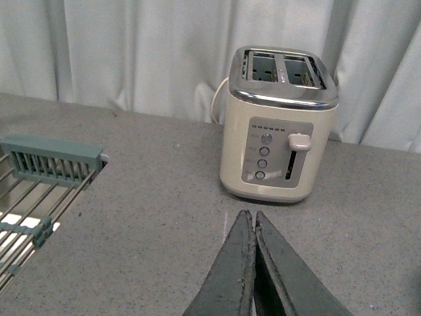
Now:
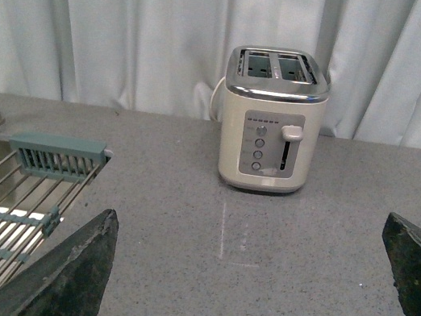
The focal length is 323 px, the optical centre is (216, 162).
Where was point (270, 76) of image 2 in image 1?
[276, 79]
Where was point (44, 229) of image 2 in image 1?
[35, 240]
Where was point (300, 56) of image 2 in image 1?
[307, 57]
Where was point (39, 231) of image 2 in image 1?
[31, 242]
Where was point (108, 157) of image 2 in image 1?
[104, 162]
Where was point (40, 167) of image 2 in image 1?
[34, 171]
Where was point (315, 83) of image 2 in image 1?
[324, 88]
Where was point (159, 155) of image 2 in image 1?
[157, 161]
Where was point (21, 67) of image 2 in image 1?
[15, 66]
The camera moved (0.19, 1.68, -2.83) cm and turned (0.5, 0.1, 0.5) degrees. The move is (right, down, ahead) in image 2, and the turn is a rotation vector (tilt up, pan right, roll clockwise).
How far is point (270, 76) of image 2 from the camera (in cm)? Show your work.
Match in image 1: (276, 79)
Lens distortion: small
With the camera's turn undone = (276, 79) rotated by (-0.5, -0.1, -0.5) degrees = (275, 82)
Disparity in y = 82 - 76 = 6 px, too small to triangulate
Depth by eye: about 48.9 cm
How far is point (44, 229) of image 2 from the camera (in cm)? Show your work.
Match in image 1: (35, 240)
Lens distortion: small
With the camera's turn undone = (35, 240) rotated by (-0.5, -0.1, -0.5) degrees = (35, 245)
Disparity in y = 245 - 229 = 16 px
Pixels from centre = 245 - 162 = 83 px
Depth = (focal length * move down - pixels from centre * move ahead) / disparity = (323 * 1.68 - 83 * (-2.83)) / 16 = (542.64 - (-234.89)) / 16 = 777.53 / 16 = 48.6 cm
